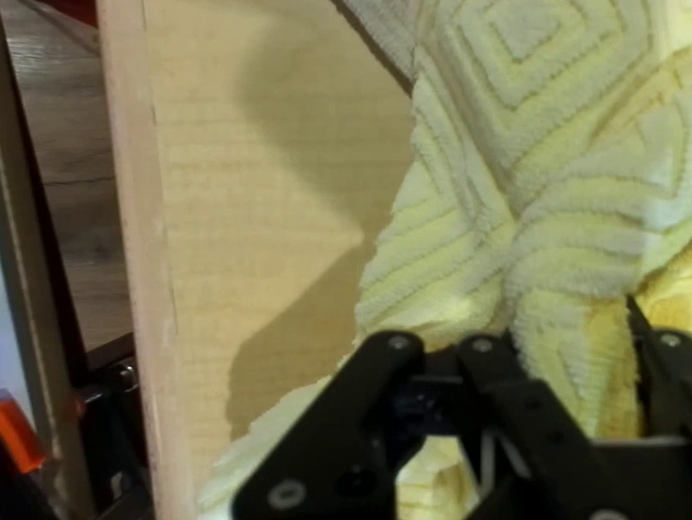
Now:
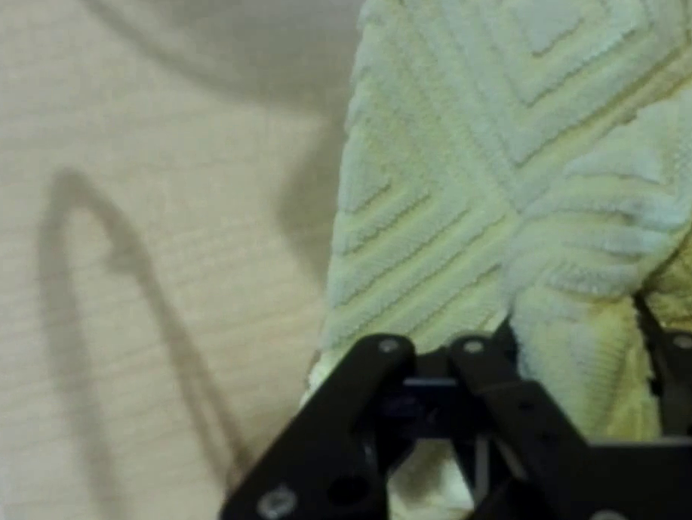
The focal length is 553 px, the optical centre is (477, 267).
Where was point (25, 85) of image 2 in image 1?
[302, 206]
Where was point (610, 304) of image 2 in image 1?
moved
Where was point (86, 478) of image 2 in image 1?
hidden
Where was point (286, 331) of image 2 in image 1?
hidden
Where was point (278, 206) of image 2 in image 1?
hidden
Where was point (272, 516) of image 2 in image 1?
on the gripper
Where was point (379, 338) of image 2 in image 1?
on the gripper
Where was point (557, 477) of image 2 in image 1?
on the gripper
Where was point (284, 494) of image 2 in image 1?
on the gripper
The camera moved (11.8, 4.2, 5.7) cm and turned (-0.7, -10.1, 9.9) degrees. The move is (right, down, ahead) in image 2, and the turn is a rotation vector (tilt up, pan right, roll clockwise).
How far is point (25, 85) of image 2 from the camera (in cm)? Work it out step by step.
Same point in image 1: (302, 206)
Lens distortion: small
Without the rotation = (302, 206) rotated by (0.7, 10.1, -9.9) degrees = (396, 223)
Parallax in x = 396 − 25 = 371 px
Pixels from centre = 396 − 477 = -81 px
Depth = (focal length × move right − pixels from centre × move ahead) / parallax = (553 × 11.8 − (-81) × 5.7) / 371 = (6525.4 − (-461.7)) / 371 = 6987.1 / 371 = 18.8 cm
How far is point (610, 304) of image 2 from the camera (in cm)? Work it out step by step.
Same point in image 1: it moved, so can't triangulate
Depth ≈ 13.2 cm
